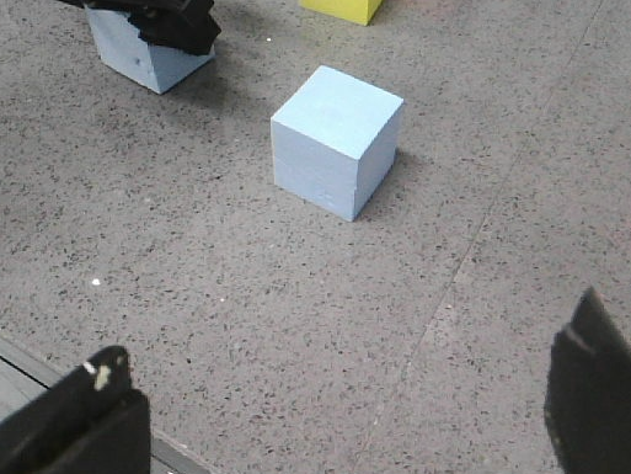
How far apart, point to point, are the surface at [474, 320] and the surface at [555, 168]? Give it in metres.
approx. 0.138 m
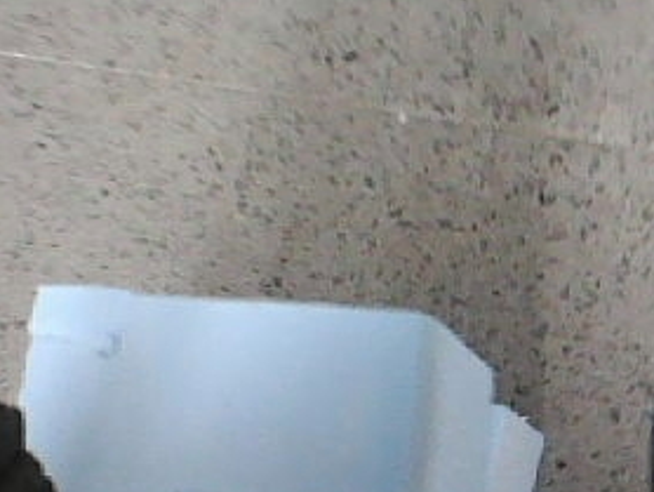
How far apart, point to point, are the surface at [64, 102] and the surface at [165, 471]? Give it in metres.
approx. 0.183 m
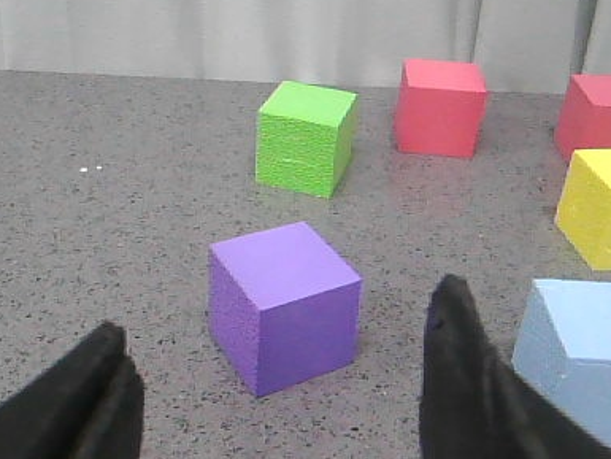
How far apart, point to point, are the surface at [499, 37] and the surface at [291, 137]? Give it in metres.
approx. 0.283 m
